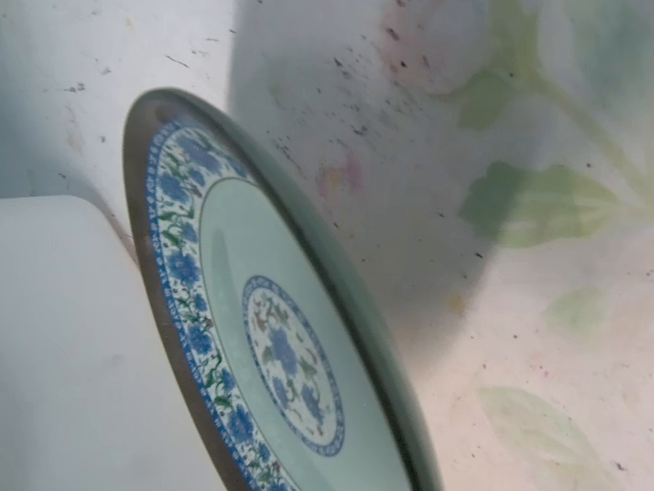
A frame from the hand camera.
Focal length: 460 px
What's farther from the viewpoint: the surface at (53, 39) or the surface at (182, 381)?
The surface at (53, 39)

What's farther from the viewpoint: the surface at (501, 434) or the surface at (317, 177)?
The surface at (317, 177)

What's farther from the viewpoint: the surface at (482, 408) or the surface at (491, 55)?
The surface at (482, 408)

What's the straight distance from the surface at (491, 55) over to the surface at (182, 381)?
154 mm

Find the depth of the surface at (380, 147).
178 mm

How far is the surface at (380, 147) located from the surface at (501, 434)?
116 mm

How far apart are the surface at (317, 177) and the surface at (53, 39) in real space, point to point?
228 mm

